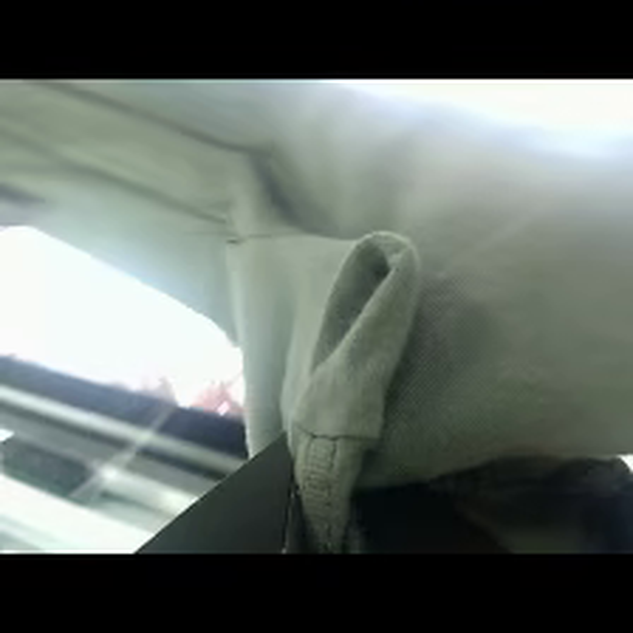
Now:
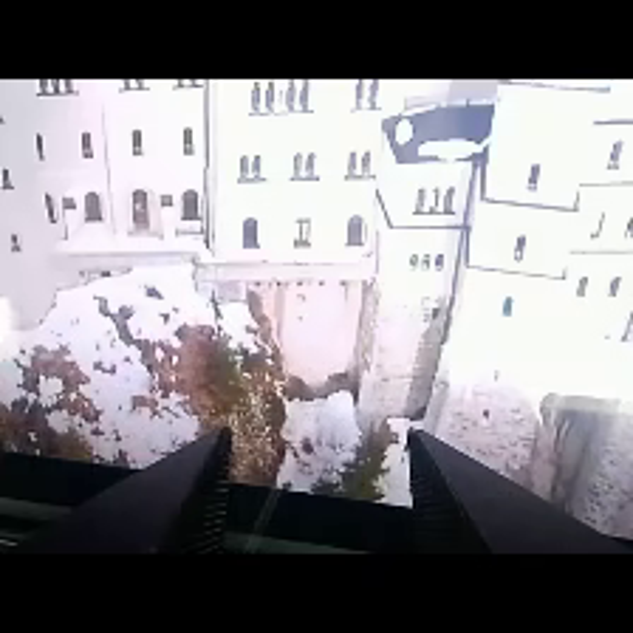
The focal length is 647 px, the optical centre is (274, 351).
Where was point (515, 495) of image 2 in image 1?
on the gripper
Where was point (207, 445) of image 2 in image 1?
on the gripper
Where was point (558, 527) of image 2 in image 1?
on the gripper
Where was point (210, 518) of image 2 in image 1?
on the gripper
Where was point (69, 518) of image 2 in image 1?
on the gripper
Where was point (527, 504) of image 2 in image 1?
on the gripper
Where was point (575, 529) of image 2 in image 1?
on the gripper
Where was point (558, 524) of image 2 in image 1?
on the gripper
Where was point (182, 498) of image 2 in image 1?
on the gripper
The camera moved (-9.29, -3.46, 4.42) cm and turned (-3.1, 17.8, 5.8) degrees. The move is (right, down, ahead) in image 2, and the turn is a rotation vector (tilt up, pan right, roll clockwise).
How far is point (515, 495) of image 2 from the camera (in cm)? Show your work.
Match in image 1: it moves with the camera, so can't triangulate
Depth by eye ≈ 12.3 cm
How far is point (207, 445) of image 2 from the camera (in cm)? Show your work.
Match in image 1: it moves with the camera, so can't triangulate
Depth by eye ≈ 15.2 cm
